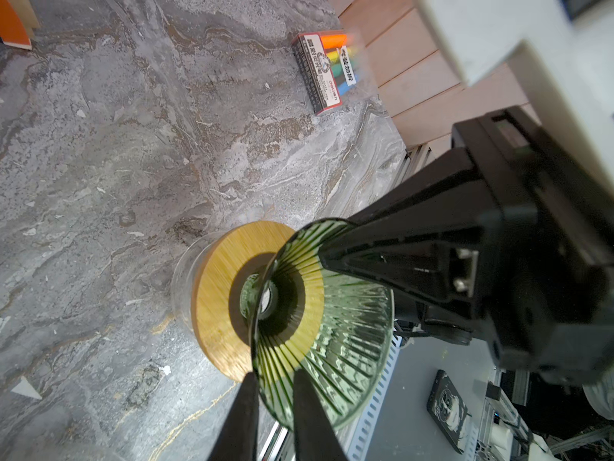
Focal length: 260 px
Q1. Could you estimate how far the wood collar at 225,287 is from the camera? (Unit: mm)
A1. Roughly 150 mm.

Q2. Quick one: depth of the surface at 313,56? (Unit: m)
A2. The depth is 0.349 m.

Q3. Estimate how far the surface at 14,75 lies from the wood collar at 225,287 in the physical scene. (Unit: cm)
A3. About 21.5 cm apart.

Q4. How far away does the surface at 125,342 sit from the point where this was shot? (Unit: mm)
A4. Estimated at 198 mm.

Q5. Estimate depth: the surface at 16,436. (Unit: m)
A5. The depth is 0.151 m.

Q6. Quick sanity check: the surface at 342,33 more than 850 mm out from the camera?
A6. no

